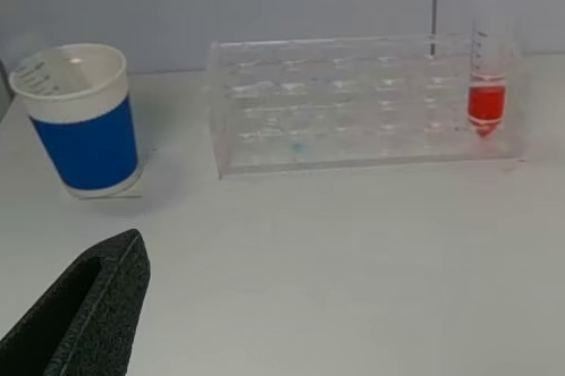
Q: Estimate how far from the lens the paper cup is. Tell me briefly.
A: 0.485 m.
Q: Check whether the paper cup measures more than 0.1 m from side to side. Write 1 for yes and 0 for no.
A: 0
Q: how long the paper cup in real life
Tell me briefly.
A: 0.111 m.
